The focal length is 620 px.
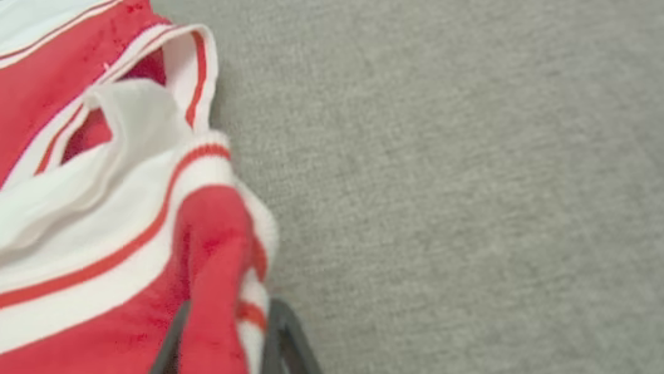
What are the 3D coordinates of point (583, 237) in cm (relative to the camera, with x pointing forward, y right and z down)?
(13.5, 5.2, 1.1)

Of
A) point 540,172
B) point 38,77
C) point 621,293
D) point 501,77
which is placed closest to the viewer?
point 621,293

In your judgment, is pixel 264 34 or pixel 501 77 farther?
pixel 264 34

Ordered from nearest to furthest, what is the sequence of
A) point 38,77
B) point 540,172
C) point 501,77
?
1. point 540,172
2. point 501,77
3. point 38,77

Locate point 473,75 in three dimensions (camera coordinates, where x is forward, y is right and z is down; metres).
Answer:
(0.182, 0.038, -0.030)

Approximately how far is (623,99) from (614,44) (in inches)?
0.96

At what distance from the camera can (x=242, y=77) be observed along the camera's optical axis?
202mm

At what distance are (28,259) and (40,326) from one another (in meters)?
0.02

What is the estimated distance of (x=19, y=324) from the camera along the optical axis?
0.13m

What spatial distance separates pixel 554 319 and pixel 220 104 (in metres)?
0.12

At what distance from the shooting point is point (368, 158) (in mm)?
162

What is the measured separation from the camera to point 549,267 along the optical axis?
131 mm

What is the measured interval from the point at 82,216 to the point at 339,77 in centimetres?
8.8

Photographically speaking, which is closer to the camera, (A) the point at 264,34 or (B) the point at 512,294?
(B) the point at 512,294

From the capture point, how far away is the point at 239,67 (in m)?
0.21

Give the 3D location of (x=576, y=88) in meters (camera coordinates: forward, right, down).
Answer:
(0.171, 0.061, -0.024)

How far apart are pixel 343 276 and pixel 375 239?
0.041ft

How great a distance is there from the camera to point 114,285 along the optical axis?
0.13m

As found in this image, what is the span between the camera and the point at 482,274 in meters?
0.13

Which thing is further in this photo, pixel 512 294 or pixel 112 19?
pixel 112 19

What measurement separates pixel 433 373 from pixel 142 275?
0.06m

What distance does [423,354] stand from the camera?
0.12 metres

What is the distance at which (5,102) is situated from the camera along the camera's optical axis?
8.11 inches
